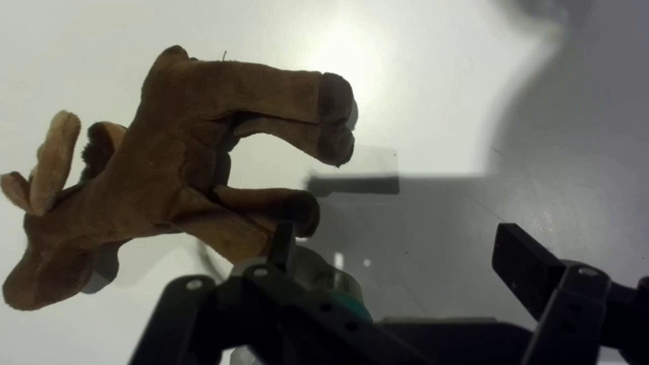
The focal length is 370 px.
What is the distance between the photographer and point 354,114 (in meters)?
0.24

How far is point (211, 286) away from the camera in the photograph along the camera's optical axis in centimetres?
10.8

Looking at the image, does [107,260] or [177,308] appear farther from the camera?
[107,260]

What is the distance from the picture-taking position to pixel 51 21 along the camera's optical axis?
9.78 inches

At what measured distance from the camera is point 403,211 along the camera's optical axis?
0.25 m

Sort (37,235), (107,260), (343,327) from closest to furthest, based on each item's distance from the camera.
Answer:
(343,327)
(37,235)
(107,260)

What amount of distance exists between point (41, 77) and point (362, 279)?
261mm

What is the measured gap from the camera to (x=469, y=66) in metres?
0.23

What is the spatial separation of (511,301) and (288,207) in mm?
163

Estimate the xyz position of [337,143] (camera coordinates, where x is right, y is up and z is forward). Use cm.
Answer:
(0.7, 2.4, 21.9)

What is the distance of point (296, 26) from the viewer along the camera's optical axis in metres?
0.23

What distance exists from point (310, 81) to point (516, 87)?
130mm

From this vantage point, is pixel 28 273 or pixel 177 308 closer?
pixel 177 308

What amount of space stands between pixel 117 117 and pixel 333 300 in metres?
0.23

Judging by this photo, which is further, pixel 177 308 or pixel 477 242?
pixel 477 242

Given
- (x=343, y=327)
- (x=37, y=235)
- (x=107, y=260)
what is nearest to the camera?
(x=343, y=327)

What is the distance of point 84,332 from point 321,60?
0.27 metres

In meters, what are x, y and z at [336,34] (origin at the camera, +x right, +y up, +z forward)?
(0.007, 0.094, 0.233)

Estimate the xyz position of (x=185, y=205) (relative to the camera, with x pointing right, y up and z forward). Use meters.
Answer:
(-0.077, -0.011, 0.205)

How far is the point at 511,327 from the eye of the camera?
0.10 m

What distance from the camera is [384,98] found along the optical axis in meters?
0.24

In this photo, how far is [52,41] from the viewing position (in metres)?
0.25

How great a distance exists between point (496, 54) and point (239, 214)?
0.603 feet
